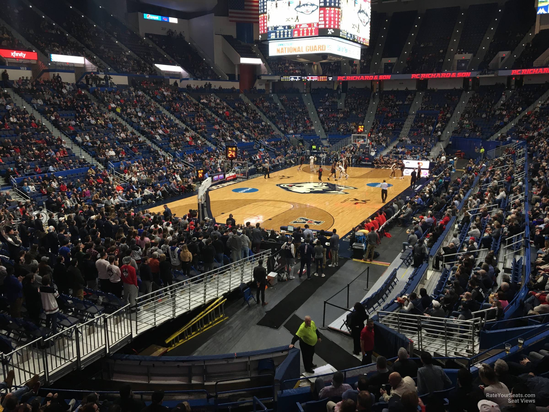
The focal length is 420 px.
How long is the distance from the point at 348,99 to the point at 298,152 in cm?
1429

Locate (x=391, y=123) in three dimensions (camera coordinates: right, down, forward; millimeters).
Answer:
(12956, -9200, 46875)

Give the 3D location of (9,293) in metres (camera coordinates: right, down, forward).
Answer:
(-4.81, 1.58, 7.68)

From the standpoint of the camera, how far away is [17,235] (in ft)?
46.9

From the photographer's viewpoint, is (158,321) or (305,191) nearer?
(158,321)

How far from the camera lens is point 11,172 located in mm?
20625

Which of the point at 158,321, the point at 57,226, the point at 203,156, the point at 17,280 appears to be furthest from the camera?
the point at 203,156

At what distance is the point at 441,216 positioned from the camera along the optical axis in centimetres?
1878

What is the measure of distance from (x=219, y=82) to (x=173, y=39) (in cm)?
717

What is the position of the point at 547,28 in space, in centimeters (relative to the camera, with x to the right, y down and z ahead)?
(2286, -1488, 3544)

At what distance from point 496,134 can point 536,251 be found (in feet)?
104

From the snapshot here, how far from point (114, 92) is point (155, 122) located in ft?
12.9

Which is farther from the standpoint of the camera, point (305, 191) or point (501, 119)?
point (501, 119)

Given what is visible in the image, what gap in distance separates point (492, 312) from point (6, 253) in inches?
458

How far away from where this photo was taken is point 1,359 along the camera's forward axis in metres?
6.39

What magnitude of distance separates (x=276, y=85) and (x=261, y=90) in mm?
3933

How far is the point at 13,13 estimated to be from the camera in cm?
3366

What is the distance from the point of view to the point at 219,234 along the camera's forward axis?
1281 centimetres

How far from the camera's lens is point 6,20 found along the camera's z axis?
32875 millimetres

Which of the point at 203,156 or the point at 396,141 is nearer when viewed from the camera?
the point at 203,156

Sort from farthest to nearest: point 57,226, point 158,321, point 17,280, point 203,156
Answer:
1. point 203,156
2. point 57,226
3. point 158,321
4. point 17,280

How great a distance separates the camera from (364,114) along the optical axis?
49.6 metres

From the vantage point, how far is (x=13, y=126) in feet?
77.4
